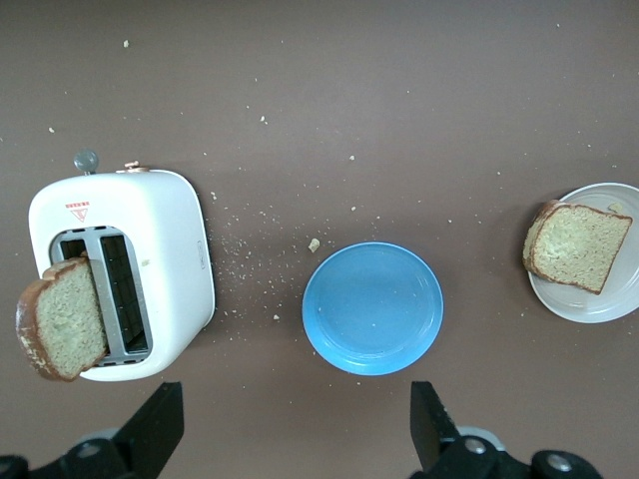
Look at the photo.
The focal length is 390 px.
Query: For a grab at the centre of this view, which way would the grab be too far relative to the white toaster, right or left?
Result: Right.
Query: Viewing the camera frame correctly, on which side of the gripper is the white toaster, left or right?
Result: Left.
